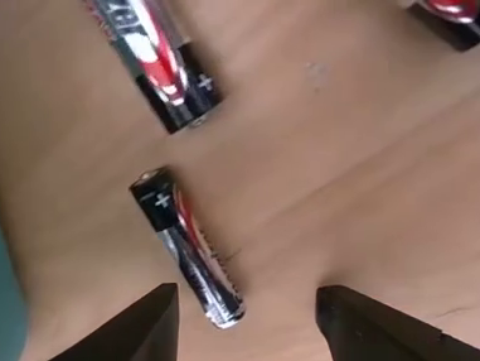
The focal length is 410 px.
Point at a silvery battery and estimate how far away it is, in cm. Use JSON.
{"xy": [148, 39], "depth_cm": 7.5}
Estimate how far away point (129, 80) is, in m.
0.088
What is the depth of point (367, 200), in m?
0.090
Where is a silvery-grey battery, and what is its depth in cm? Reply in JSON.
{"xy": [158, 195], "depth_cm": 9.3}
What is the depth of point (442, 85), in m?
0.077
